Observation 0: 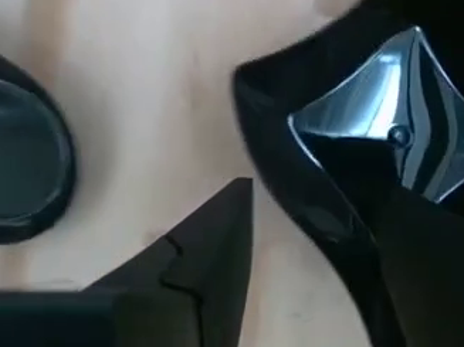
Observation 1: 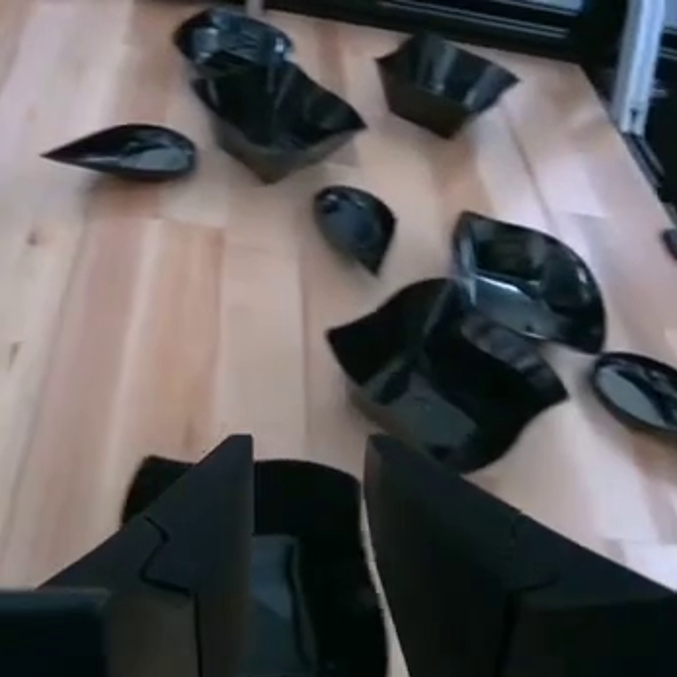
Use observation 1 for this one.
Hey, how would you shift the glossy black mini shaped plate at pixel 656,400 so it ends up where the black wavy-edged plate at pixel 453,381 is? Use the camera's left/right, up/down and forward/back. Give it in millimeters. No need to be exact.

Left 106 millimetres, up 10 millimetres, back 4 millimetres

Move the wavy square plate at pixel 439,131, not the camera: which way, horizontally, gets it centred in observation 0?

Left

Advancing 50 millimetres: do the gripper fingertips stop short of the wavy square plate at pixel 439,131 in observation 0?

No

